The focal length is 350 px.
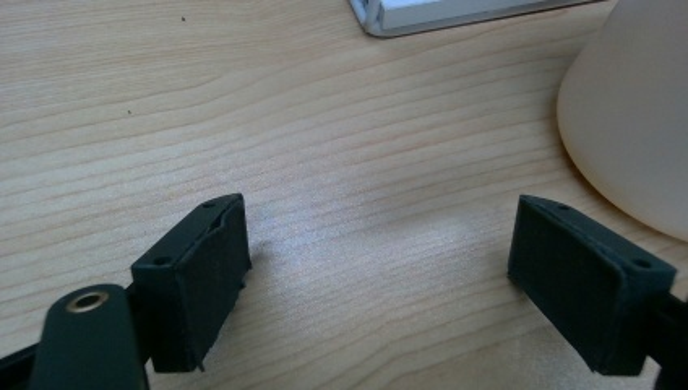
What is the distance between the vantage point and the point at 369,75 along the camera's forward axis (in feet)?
0.461

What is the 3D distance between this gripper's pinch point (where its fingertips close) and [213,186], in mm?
54

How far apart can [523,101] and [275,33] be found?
4.18 inches

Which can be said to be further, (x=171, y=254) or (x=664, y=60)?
(x=664, y=60)

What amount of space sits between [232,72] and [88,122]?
5.6 centimetres

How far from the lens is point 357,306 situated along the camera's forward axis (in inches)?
3.84

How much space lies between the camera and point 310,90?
137 millimetres

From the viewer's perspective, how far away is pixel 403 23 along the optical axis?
5.67 inches

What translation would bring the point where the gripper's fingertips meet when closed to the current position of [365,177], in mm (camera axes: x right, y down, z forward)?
(-2, -13, 4)

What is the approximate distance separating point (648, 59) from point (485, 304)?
2.94 inches

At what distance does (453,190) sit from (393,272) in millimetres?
34

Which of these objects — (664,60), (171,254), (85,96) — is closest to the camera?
(171,254)

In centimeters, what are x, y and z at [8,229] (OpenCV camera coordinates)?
(-10.4, 1.1, 10.9)

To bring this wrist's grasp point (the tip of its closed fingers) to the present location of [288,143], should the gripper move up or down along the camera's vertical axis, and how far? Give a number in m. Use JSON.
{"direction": "up", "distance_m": 0.026}

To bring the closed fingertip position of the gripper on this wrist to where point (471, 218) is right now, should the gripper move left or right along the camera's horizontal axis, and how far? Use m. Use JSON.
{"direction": "right", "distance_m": 0.030}

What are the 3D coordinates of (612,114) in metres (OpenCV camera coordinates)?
(0.076, -0.023, 0.099)

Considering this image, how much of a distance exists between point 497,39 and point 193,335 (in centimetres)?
15.7

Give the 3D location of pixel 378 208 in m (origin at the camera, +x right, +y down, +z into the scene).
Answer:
(0.011, 0.004, 0.112)

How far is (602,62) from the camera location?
10.2 cm

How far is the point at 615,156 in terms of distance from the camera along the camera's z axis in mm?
101

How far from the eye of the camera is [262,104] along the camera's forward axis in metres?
0.133

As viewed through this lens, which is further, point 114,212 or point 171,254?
point 114,212

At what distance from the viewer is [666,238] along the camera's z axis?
10.7 centimetres

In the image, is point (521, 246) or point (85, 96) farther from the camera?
point (85, 96)

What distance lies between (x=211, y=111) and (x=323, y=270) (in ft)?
0.245

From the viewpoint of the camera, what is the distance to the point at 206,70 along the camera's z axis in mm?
142

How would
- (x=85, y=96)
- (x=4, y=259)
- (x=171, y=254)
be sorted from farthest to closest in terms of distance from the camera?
1. (x=85, y=96)
2. (x=4, y=259)
3. (x=171, y=254)
